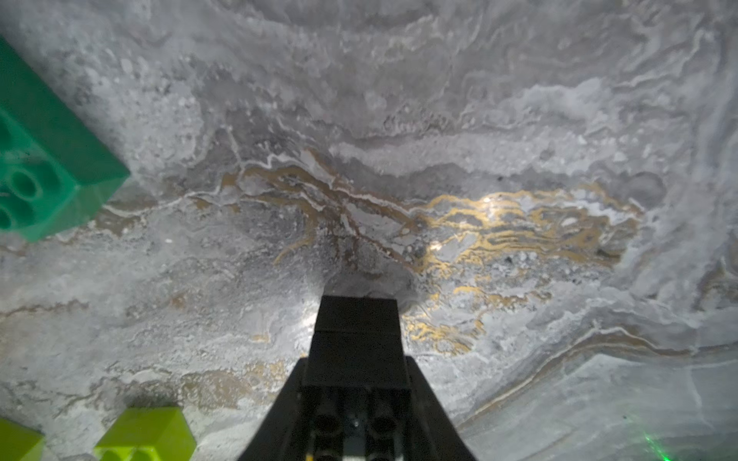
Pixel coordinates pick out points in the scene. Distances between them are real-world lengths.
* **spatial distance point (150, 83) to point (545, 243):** 150 mm
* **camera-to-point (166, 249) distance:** 107 mm
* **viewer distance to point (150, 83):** 86 mm
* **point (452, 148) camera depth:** 88 mm
